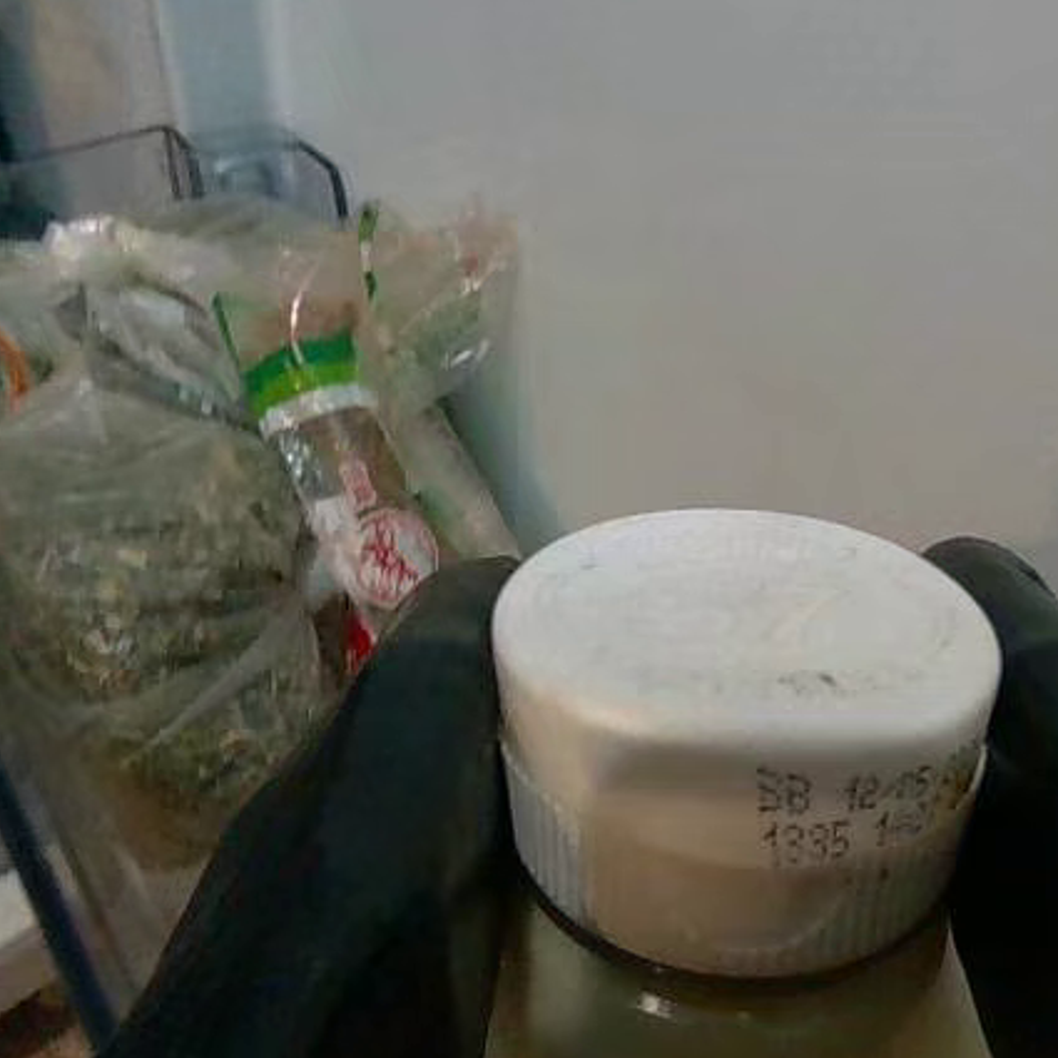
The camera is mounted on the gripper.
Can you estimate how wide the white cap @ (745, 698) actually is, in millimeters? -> 31
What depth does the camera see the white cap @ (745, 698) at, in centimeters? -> 6
